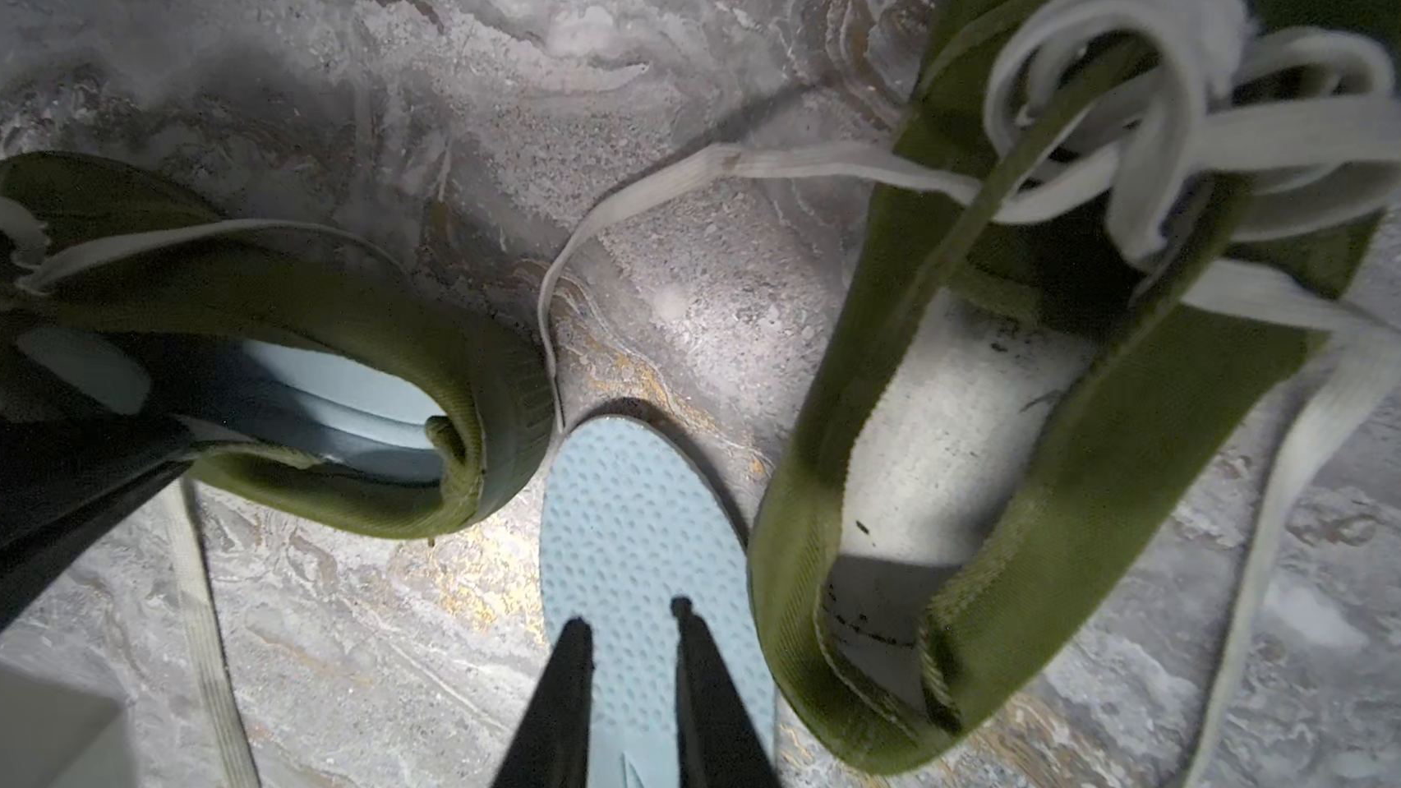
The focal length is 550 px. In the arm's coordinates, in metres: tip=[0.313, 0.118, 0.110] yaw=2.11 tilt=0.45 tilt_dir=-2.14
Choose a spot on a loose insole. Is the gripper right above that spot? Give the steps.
Loose insole: pixel (633, 521)
Where the gripper would land: (699, 479)
Offset right in the image: about -0.023 m
Offset up in the image: about -0.018 m
Image right, in the arm's axes = (cos(yaw), sin(yaw)) = (cos(2.11), sin(2.11)) = (-0.513, 0.858)
Image up, in the arm's axes = (-sin(yaw), cos(yaw)) = (-0.858, -0.513)
Move = offset right * image right + offset up * image up = -0.023 * (-0.513, 0.858) + (-0.018) * (-0.858, -0.513) = (0.027, -0.010) m
New position = tip + move = (0.313, 0.118) + (0.027, -0.010) = (0.340, 0.108) m
Distance to move = sqrt(0.027^2 + (-0.010)^2) = 0.029 m
Lined up (within 0.02 m)? 0.029 >= 0.02, so no
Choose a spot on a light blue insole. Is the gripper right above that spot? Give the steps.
Light blue insole: pixel (352, 400)
Where the gripper would land: (699, 479)
Offset right in the image: about -0.119 m
Offset up in the image: about 0.022 m
Image right, in the arm's axes = (cos(yaw), sin(yaw)) = (cos(2.11), sin(2.11)) = (-0.513, 0.858)
Image up, in the arm's axes = (-sin(yaw), cos(yaw)) = (-0.858, -0.513)
Move = offset right * image right + offset up * image up = -0.119 * (-0.513, 0.858) + 0.022 * (-0.858, -0.513) = (0.042, -0.113) m
New position = tip + move = (0.313, 0.118) + (0.042, -0.113) = (0.355, 0.005) m
Distance to move = sqrt(0.042^2 + (-0.113)^2) = 0.121 m
Lined up (within 0.02 m)? 0.121 >= 0.02, so no
